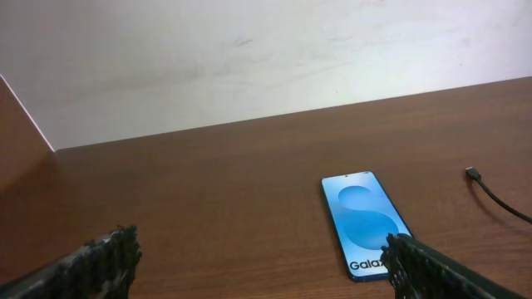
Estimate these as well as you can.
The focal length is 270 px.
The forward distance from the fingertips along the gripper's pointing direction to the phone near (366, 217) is 17.3 cm.
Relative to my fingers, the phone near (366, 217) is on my right.
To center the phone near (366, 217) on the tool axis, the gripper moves 11.6 cm to the right and 13.3 cm down.
